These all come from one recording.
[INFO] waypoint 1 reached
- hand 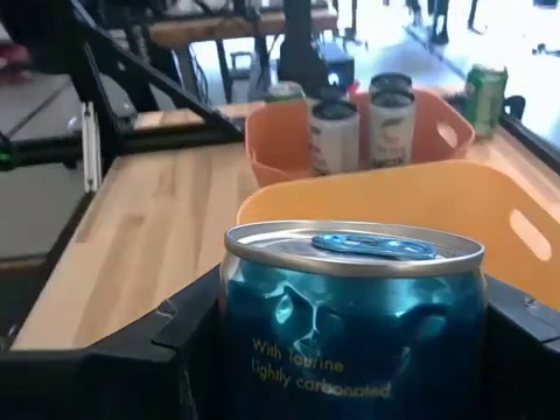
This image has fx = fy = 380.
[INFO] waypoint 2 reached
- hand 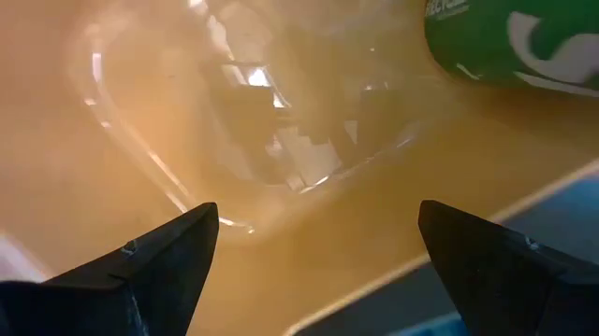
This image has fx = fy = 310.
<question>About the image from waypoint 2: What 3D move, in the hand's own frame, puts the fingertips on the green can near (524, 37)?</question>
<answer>right by 2.2 inches; up by 2.4 inches; back by 0.0 inches</answer>
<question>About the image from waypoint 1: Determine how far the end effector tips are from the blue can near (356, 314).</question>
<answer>2.2 inches</answer>
